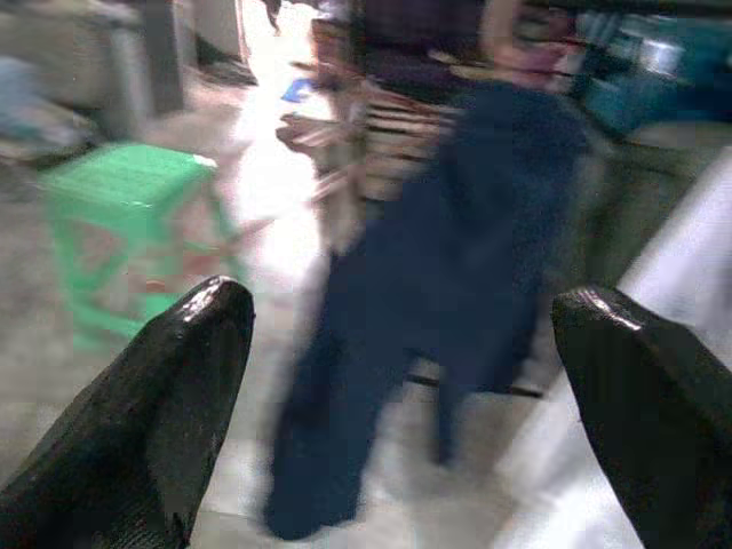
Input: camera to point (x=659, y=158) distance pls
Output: I'd estimate 96.1 cm.
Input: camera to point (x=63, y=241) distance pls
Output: I'd estimate 97.5 cm.
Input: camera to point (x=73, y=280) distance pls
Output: I'd estimate 101.8 cm.
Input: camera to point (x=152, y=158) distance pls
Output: I'd estimate 99.4 cm.
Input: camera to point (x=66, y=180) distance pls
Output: I'd estimate 91.3 cm.
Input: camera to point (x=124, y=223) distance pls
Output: I'd estimate 86.1 cm.
